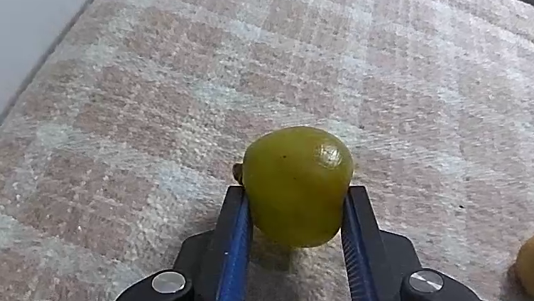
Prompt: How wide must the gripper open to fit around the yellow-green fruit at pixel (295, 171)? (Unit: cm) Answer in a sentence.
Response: It measures about 2.9 cm.

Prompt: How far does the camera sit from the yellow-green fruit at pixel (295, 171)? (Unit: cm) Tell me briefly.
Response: 11.4 cm or so.

